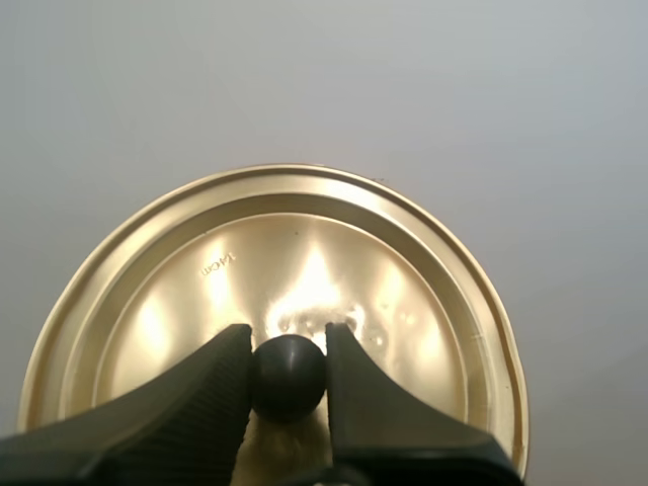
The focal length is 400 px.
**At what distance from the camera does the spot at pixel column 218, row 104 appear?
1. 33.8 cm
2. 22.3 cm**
1

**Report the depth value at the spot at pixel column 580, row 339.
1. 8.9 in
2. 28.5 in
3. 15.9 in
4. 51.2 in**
3

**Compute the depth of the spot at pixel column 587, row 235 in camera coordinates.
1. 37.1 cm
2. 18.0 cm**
1

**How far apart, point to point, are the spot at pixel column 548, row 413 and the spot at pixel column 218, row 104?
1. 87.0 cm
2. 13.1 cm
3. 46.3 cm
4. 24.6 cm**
3

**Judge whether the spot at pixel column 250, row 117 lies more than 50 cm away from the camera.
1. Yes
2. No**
2

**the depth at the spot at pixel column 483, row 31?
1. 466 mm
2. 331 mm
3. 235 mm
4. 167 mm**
2

